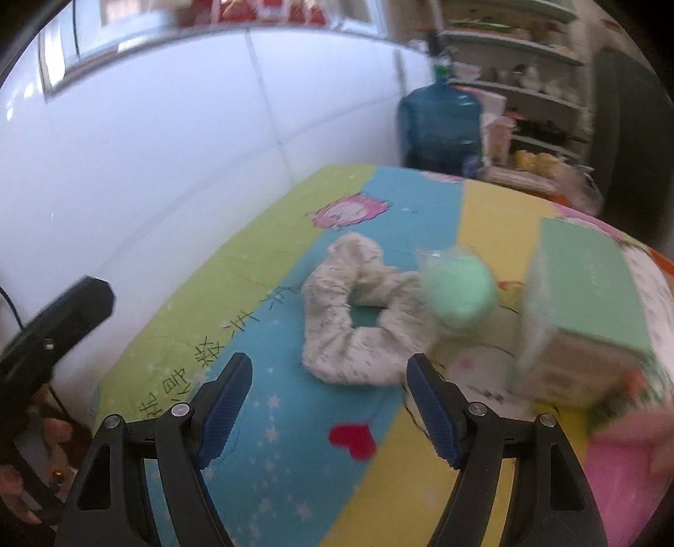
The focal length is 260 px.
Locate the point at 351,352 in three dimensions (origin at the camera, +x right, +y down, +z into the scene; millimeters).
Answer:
(11, 35, 139)

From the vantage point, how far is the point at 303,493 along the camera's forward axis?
103mm

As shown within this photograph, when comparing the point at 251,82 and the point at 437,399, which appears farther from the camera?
the point at 251,82

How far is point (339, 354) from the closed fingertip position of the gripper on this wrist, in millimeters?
12

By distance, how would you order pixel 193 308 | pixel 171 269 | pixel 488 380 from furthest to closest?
pixel 171 269 > pixel 193 308 > pixel 488 380

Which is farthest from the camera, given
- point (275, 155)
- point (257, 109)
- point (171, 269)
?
point (275, 155)

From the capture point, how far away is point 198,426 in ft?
0.207

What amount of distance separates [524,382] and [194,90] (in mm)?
376

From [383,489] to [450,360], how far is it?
8.4cm

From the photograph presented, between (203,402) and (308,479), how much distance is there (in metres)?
0.077

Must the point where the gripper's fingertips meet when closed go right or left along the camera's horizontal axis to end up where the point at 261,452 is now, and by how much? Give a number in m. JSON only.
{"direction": "left", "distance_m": 0.041}

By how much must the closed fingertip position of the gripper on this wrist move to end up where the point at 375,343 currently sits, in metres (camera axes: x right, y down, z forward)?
(0.024, -0.005, 0.012)

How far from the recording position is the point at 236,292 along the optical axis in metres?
0.223

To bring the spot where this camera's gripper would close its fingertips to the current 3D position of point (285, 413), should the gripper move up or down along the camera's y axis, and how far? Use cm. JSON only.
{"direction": "down", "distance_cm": 3.8}

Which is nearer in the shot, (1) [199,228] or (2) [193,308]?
(2) [193,308]

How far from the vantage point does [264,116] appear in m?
0.289

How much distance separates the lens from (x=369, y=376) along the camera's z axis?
0.419ft

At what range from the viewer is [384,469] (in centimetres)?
10.6

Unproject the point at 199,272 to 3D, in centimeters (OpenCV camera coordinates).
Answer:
(-14.6, -1.7, 26.2)

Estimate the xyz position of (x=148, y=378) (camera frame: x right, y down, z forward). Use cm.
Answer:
(-15.8, 7.8, 17.2)

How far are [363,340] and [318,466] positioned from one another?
0.076 m

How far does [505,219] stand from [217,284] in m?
0.302

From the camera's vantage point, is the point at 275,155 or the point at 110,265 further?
the point at 275,155

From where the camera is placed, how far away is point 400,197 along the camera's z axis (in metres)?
0.281

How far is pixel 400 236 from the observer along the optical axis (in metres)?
0.229

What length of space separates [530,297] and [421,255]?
10.3 centimetres

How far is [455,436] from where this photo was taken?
6.1 cm
